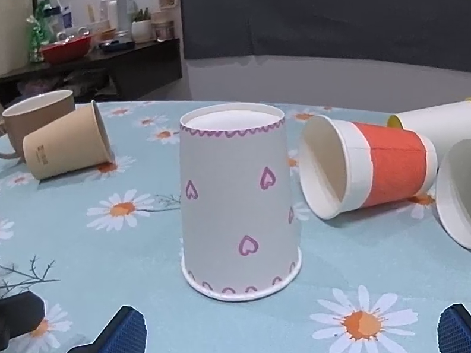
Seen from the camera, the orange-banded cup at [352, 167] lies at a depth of 0.229 meters.
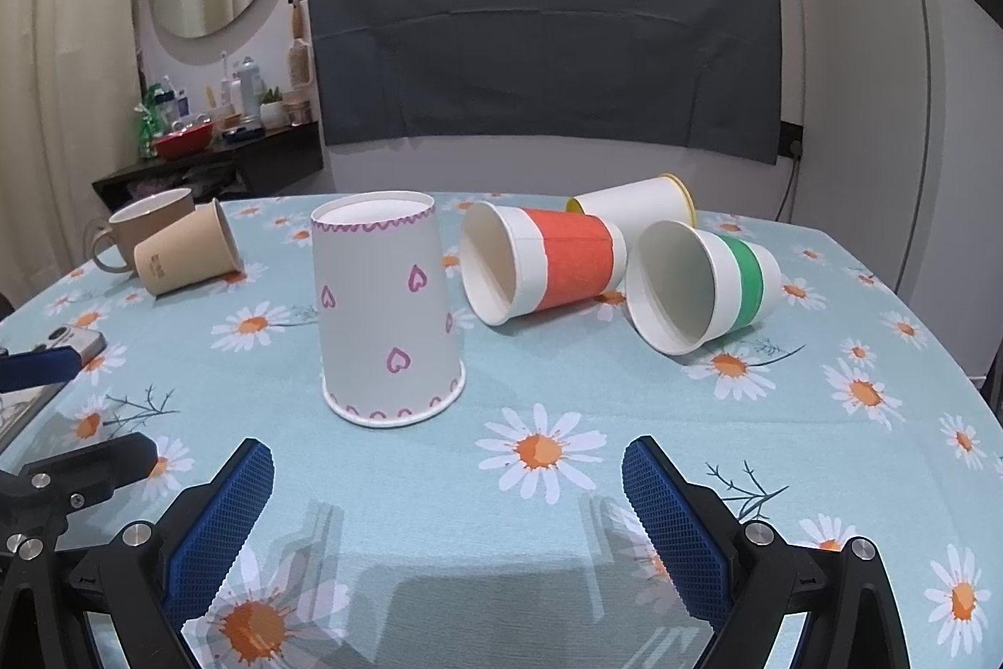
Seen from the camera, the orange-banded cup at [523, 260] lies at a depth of 0.227 meters.
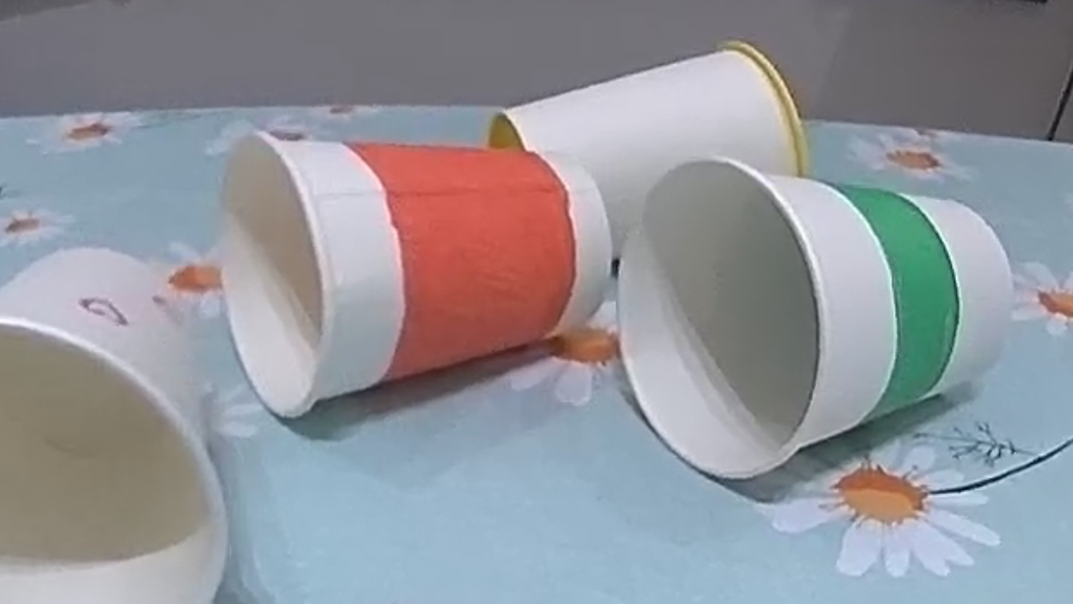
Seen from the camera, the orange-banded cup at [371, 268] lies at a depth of 0.241 meters.
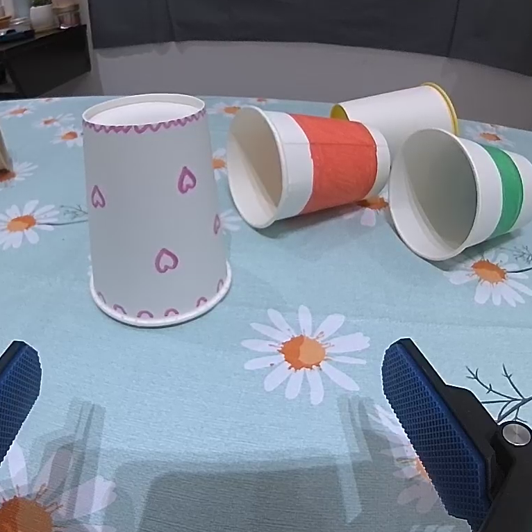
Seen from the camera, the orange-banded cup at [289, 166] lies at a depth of 0.225 meters.
